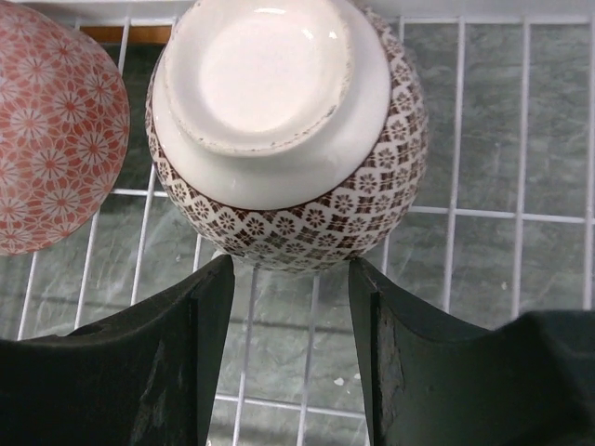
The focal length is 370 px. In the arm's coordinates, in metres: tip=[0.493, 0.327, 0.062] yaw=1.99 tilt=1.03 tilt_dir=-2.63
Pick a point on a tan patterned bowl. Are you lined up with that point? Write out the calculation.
Tan patterned bowl: pixel (314, 232)
Spot straight below the gripper: (296, 261)
Error right in the picture ≈ 0.012 m
Error up in the picture ≈ 0.008 m
Picture right, in the arm's axes = (cos(yaw), sin(yaw)) = (cos(1.99), sin(1.99)) = (-0.407, 0.913)
Picture up, in the arm's axes = (-sin(yaw), cos(yaw)) = (-0.913, -0.407)
Move = error right × picture right + error up × picture up = 0.012 × (-0.407, 0.913) + 0.008 × (-0.913, -0.407) = (-0.012, 0.008) m
New position = tip + move = (0.493, 0.327) + (-0.012, 0.008) = (0.481, 0.335) m
Length of the move = √((-0.012)² + 0.008²) = 0.014 m
Lined up (within 0.02 m)? 0.014 < 0.02, so yes
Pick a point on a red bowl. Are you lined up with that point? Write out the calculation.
Red bowl: pixel (65, 109)
Spot straight below the gripper: (296, 261)
Error right in the picture ≈ -0.088 m
Error up in the picture ≈ 0.058 m
Picture right, in the arm's axes = (cos(yaw), sin(yaw)) = (cos(1.99), sin(1.99)) = (-0.407, 0.913)
Picture up, in the arm's axes = (-sin(yaw), cos(yaw)) = (-0.913, -0.407)
Move = error right × picture right + error up × picture up = -0.088 × (-0.407, 0.913) + 0.058 × (-0.913, -0.407) = (-0.017, -0.104) m
New position = tip + move = (0.493, 0.327) + (-0.017, -0.104) = (0.476, 0.223) m
Length of the move = √((-0.017)² + (-0.104)²) = 0.105 m
Lined up (within 0.02 m)? 0.105 ≥ 0.02, so no
